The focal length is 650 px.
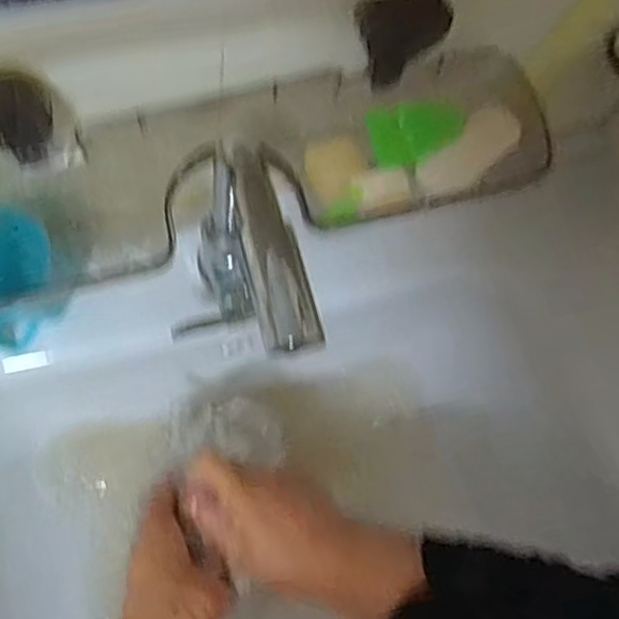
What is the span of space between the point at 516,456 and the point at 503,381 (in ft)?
0.217

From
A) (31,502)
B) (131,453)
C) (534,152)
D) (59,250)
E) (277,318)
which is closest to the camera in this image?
(277,318)

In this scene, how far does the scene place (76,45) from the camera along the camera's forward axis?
0.519 m

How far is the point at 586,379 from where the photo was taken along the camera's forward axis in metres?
0.656

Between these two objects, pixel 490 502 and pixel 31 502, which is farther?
pixel 490 502

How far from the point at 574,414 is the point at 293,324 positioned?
412 millimetres

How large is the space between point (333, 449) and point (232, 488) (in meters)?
0.222

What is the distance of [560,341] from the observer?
0.663m

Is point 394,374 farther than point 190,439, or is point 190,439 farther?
point 394,374

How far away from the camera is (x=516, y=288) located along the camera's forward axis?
66.4 cm

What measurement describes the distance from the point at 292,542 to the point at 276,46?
1.212 ft

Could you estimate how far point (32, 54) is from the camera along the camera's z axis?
1.661 ft

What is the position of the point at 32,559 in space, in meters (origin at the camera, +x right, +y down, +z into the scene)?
(-0.237, 0.211, 0.555)

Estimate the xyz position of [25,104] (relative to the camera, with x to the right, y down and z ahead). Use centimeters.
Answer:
(-18.1, -13.0, 38.2)

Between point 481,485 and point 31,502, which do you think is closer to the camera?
point 31,502

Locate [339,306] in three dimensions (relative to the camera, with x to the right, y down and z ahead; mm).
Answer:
(26, -5, 694)

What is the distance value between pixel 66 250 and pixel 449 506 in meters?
0.429

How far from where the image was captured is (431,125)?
475mm

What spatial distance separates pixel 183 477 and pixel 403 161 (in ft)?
0.906

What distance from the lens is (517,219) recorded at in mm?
660

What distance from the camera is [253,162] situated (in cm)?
34.9

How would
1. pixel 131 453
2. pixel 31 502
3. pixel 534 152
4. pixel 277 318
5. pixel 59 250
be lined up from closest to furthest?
1. pixel 277 318
2. pixel 59 250
3. pixel 534 152
4. pixel 31 502
5. pixel 131 453

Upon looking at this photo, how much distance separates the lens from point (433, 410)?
2.242 feet
